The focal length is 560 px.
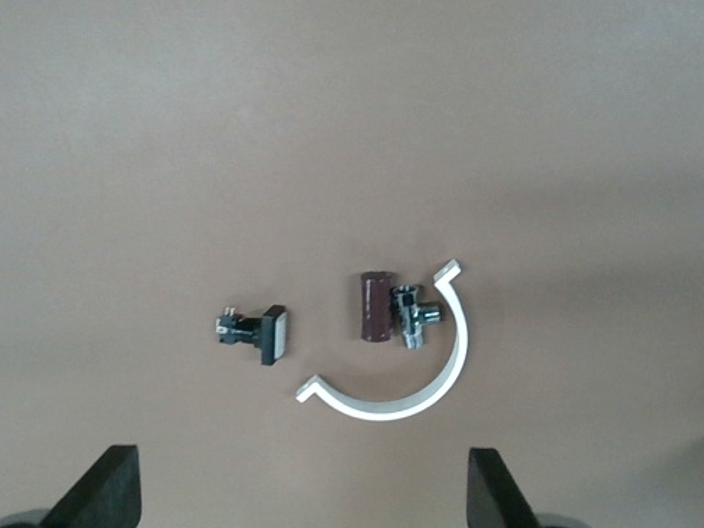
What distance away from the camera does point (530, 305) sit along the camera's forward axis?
0.527m

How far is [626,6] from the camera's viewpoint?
463 mm

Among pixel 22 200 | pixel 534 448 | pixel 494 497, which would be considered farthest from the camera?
pixel 534 448

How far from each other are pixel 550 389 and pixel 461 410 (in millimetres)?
89

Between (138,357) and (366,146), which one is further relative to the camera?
(138,357)

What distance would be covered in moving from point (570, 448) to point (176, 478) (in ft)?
1.343

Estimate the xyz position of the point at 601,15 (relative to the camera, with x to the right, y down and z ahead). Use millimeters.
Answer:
(206, -206, 465)

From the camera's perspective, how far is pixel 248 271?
527 mm

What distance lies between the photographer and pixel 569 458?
0.565 meters

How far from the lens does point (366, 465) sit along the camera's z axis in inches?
22.57

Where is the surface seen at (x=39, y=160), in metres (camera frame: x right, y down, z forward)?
(-0.289, -0.096, 0.507)

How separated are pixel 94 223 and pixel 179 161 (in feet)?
0.340

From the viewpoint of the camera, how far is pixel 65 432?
57.4 centimetres

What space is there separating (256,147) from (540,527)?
433 millimetres

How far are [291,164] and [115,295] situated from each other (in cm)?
21.6

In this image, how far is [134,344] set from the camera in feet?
1.799

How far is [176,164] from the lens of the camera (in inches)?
19.88

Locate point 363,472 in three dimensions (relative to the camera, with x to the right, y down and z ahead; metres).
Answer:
(0.012, 0.216, 0.575)

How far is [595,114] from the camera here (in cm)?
48.5

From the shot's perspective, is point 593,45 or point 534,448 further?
point 534,448

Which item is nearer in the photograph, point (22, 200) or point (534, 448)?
point (22, 200)

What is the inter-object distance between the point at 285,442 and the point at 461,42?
0.415 meters

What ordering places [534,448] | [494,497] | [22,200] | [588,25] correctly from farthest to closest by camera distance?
[534,448], [22,200], [588,25], [494,497]
